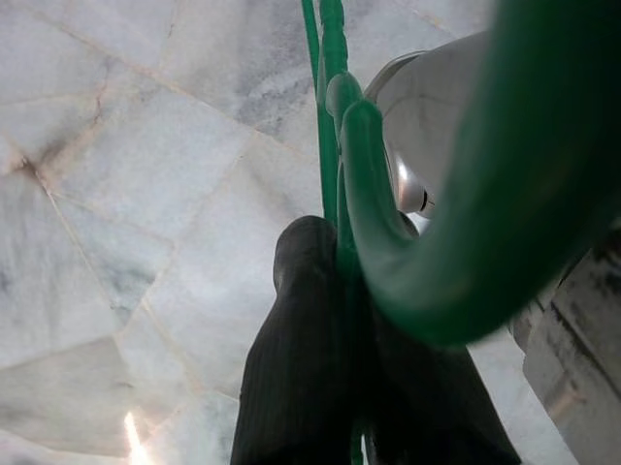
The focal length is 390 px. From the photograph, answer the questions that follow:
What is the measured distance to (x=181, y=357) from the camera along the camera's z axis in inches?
28.68

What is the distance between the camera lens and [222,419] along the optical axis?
0.78m

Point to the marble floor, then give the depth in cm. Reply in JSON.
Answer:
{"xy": [147, 193], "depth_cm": 63.1}

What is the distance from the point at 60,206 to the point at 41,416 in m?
0.45

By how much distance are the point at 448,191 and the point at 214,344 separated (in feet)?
2.31

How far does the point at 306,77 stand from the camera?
56.7cm

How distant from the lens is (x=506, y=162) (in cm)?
6.8

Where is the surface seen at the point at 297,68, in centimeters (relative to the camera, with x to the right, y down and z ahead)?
(-1.8, -24.3, 56.3)

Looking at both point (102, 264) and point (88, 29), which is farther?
point (102, 264)

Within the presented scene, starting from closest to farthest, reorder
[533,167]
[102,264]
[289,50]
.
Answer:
[533,167]
[289,50]
[102,264]

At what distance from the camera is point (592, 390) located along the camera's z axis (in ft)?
0.45

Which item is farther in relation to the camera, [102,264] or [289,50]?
[102,264]

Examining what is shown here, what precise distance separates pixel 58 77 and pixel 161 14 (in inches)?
7.35

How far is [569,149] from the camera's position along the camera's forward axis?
65 millimetres

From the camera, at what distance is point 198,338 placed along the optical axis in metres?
0.72

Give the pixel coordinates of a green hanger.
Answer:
(441, 281)

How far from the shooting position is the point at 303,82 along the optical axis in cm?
56.8

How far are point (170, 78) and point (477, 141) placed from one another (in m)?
0.60

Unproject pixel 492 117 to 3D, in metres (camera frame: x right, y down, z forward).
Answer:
(0.034, -0.022, 0.073)
